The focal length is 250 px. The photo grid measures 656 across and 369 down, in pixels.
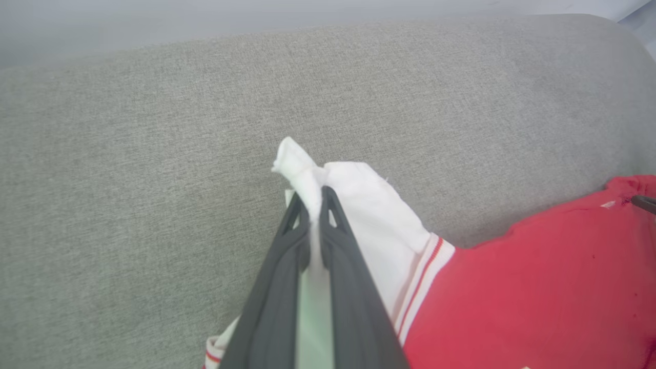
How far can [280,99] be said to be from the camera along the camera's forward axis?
0.207 metres

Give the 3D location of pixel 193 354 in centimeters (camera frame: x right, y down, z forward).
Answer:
(-7.7, 10.4, 14.0)

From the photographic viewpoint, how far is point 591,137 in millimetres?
274

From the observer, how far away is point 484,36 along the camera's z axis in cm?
29.7

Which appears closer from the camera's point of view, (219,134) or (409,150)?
(219,134)

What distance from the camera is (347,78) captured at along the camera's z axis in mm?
229

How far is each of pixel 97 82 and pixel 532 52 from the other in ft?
1.513

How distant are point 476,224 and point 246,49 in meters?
0.246

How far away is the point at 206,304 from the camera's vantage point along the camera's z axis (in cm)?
14.9

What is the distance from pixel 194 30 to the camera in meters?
0.334

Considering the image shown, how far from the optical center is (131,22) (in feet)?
1.002

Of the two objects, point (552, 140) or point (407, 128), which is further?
point (552, 140)

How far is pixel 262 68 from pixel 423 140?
152 mm

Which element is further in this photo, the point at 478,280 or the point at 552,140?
the point at 552,140

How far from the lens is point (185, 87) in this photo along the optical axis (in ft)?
0.648

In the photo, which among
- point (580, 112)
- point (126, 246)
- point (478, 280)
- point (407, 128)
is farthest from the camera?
point (580, 112)

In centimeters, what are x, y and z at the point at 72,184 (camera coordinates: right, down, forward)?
(-16.5, 0.7, 15.6)

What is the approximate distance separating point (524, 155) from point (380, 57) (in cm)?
16.9

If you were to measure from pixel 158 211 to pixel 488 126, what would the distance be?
11.26 inches

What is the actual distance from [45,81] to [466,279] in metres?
0.350

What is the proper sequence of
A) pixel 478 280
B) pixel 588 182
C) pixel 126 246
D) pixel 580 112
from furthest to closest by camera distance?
pixel 580 112, pixel 588 182, pixel 478 280, pixel 126 246

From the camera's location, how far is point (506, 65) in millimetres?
284

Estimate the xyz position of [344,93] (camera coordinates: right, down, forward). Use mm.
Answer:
(15, -72, 222)
